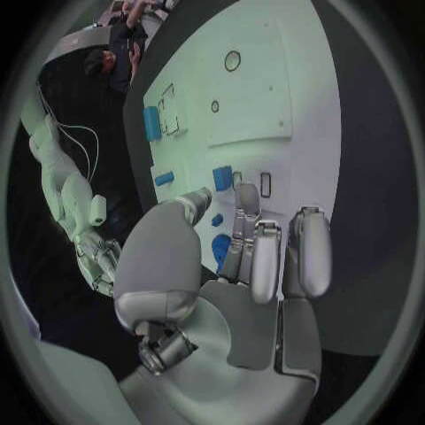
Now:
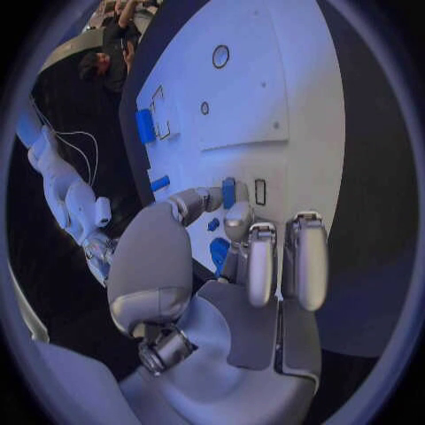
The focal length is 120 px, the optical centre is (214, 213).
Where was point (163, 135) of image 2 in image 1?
[171, 130]
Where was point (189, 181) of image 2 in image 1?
[195, 176]
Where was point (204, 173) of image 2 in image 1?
[211, 168]
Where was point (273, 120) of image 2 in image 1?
[278, 119]
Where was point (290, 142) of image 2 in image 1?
[294, 139]
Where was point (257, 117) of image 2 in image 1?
[264, 116]
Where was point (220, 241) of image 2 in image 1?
[223, 236]
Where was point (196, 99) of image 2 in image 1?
[206, 98]
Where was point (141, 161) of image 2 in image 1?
[144, 158]
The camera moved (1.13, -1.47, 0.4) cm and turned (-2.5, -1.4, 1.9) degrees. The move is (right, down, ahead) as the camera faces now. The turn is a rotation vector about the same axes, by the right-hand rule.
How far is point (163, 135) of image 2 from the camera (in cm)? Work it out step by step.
Match in image 1: (171, 130)
Lens distortion: too large to triangulate
Depth by eye ≈ 16.8 cm
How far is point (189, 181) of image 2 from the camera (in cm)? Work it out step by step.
Match in image 1: (195, 176)
Lens distortion: too large to triangulate
Depth by eye ≈ 19.4 cm
